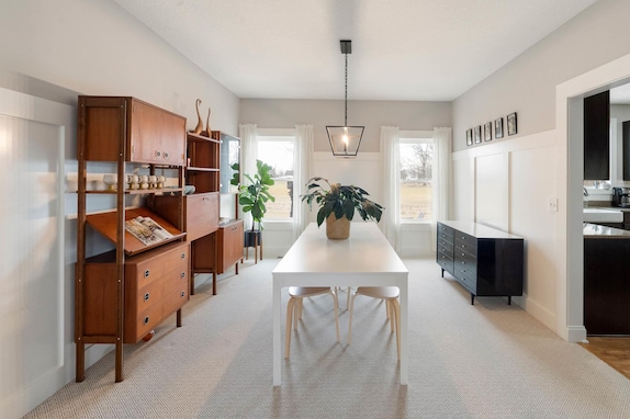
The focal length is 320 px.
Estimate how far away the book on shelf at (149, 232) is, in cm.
258.8
